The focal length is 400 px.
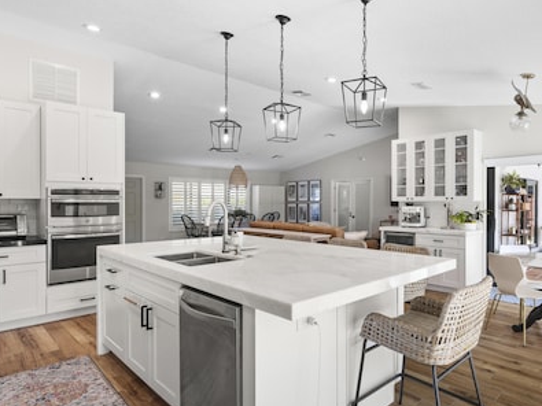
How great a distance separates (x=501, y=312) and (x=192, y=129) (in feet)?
20.9

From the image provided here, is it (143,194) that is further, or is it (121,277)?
(143,194)

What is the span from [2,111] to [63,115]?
50 centimetres

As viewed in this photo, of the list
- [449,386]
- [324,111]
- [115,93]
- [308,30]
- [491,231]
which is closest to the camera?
[449,386]

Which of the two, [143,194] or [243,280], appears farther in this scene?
[143,194]

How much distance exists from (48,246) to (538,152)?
5793mm

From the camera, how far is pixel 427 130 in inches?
236

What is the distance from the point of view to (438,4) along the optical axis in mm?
2585

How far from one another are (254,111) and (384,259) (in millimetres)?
5797

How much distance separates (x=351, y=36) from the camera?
3391 mm

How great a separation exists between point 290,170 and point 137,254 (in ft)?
32.2

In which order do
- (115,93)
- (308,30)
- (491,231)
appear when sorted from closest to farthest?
(308,30)
(491,231)
(115,93)

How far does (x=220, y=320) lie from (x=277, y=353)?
29 cm

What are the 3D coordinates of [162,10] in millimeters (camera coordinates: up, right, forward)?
(1565, -855, 3378)

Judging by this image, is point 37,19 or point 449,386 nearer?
point 449,386

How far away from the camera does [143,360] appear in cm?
263

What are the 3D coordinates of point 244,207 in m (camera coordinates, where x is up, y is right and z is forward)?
(-0.14, -0.70, 12.07)

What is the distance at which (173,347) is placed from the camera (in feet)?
7.46

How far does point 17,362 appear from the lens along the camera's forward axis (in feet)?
11.0

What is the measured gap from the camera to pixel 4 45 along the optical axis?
4.39 metres

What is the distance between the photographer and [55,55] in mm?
4645

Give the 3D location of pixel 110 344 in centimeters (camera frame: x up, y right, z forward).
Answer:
(-106, -118, 318)

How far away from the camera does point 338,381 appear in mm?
2042
